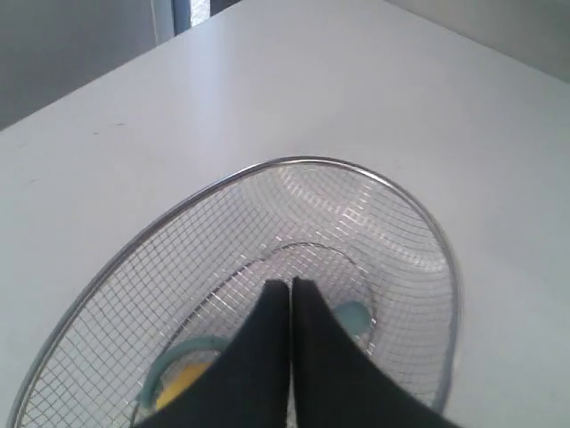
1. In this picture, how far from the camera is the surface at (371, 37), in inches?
22.8 in.
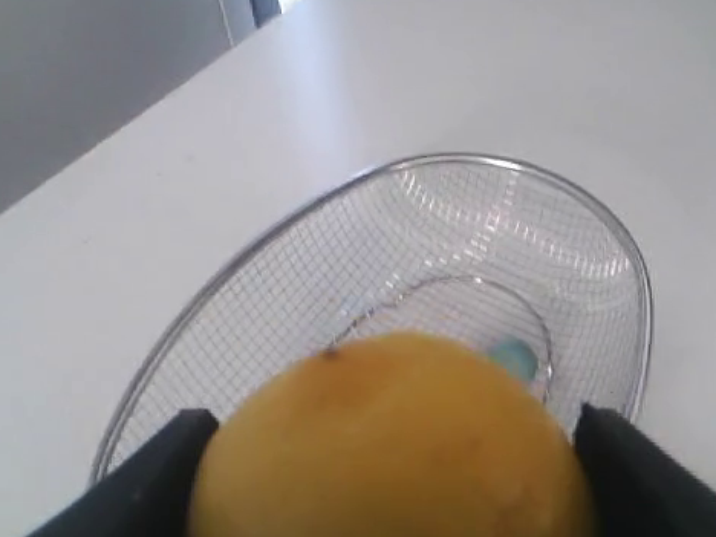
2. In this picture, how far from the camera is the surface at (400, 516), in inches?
3.4 in.
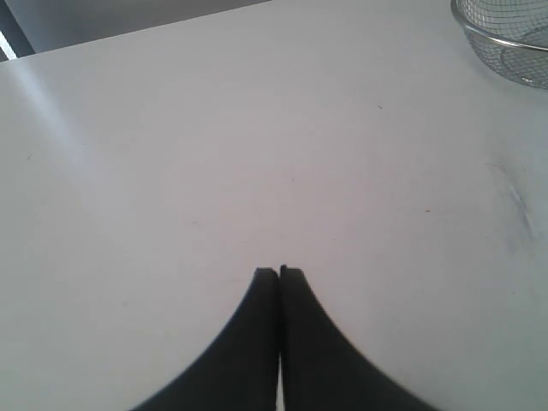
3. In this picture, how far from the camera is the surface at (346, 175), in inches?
13.3 in.
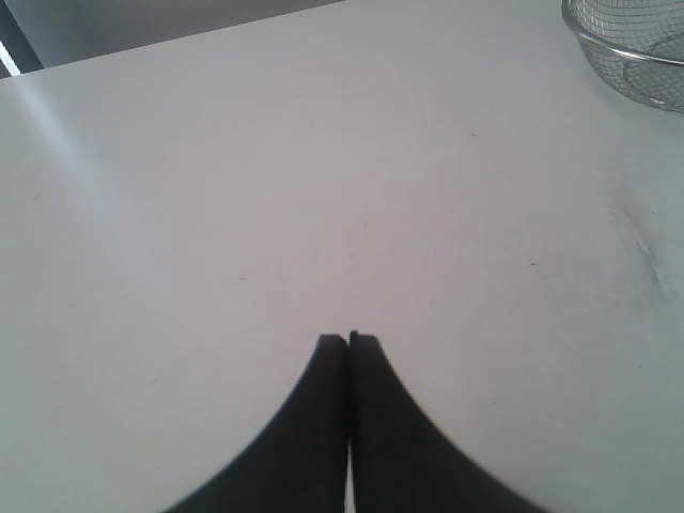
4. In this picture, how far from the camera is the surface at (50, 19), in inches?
27.1 in.
